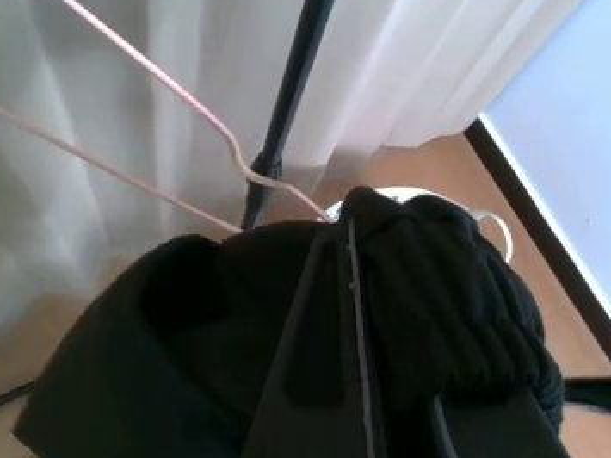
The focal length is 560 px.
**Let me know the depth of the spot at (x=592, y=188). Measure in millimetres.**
1439 mm.

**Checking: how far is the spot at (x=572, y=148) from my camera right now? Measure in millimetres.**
1452 mm.

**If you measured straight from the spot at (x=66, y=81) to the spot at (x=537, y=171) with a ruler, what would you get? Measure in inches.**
50.1 in.

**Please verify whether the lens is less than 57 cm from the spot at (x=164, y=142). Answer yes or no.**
No.

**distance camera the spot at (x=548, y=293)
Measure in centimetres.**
160.2 cm.

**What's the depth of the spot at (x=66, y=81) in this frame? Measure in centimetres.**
75.8 cm.

